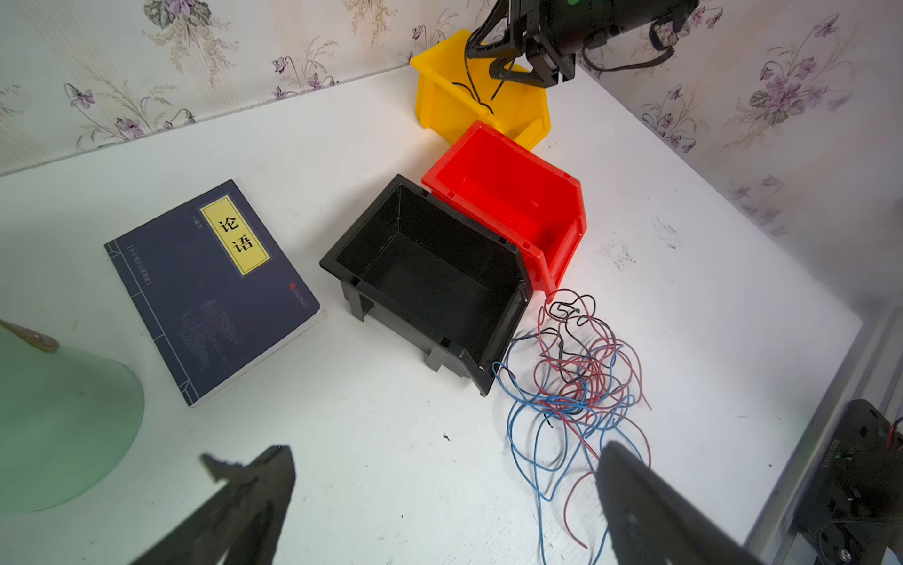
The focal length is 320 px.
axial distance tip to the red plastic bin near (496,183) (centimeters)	35.6
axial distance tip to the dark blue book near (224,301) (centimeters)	19.8
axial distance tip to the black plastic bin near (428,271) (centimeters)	26.3
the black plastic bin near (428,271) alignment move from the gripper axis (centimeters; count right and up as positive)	-2.0, -6.9
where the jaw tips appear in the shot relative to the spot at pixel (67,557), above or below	above
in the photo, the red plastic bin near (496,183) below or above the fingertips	above
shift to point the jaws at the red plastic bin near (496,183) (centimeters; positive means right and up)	6.6, 0.5
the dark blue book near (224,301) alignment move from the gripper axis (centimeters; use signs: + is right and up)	-21.1, -6.6
